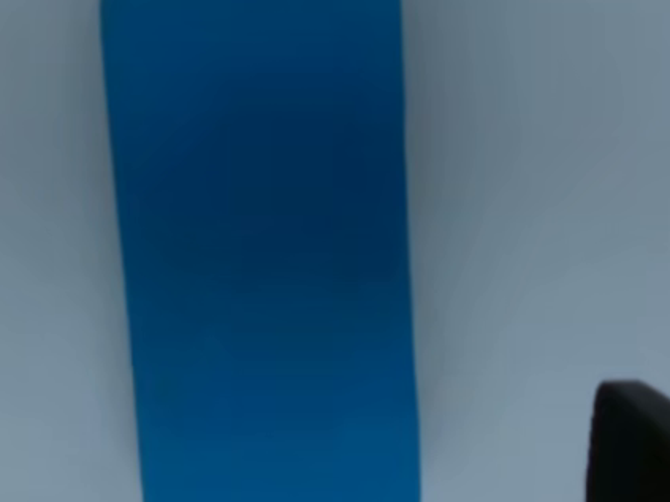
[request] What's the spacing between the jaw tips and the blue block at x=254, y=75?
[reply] Distance is 0.074 metres.
